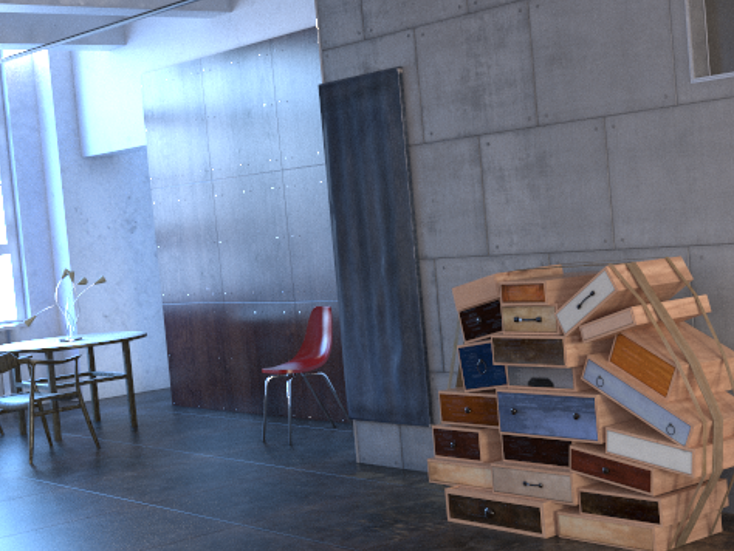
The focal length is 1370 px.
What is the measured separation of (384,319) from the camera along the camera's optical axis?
8.71m

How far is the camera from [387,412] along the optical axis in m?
8.77

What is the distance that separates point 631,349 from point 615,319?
7.0 inches

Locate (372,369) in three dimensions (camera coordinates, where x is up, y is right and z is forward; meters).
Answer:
(-0.60, 0.04, 8.86)

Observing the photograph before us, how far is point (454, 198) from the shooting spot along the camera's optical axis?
8.10m

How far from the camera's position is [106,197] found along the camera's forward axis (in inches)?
575

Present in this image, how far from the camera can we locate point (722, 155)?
6458 mm

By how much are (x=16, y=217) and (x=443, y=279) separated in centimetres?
752

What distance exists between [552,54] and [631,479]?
2.44m

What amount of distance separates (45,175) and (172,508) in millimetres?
7144

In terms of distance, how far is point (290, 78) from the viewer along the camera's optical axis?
36.7ft

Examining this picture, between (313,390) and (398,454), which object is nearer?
(398,454)

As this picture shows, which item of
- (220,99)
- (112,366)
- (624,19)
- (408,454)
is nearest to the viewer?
(624,19)

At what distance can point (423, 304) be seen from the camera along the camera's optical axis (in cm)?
843

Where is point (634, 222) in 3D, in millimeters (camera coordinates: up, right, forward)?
(275, 1372, 6959)

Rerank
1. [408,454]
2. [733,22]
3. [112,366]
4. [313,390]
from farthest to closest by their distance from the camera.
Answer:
1. [112,366]
2. [313,390]
3. [408,454]
4. [733,22]

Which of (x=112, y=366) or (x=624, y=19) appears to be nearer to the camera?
(x=624, y=19)

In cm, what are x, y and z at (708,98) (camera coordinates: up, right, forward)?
(86, 164, 649)

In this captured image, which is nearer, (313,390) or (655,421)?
(655,421)

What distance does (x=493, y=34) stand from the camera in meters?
7.69

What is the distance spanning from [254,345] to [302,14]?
2905 millimetres

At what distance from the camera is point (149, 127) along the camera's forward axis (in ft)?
43.2

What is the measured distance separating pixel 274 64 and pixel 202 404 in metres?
3.39
